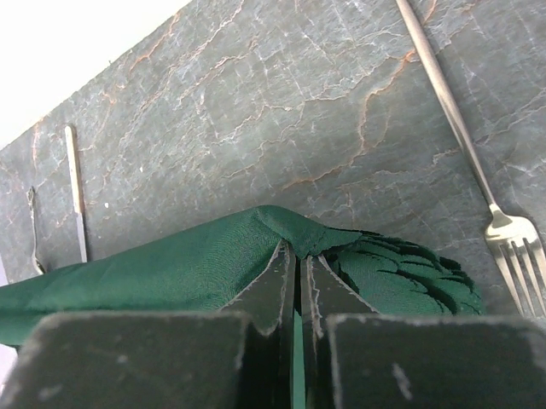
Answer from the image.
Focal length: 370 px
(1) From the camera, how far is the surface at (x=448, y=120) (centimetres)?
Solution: Approx. 21.5cm
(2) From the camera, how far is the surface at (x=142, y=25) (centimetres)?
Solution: Approx. 38.2cm
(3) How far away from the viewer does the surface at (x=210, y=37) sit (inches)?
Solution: Approx. 12.9in
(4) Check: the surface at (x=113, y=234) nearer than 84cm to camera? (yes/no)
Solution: Yes
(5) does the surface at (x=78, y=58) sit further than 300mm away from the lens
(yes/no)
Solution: Yes
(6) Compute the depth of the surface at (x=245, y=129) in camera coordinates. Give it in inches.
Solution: Approx. 12.6in
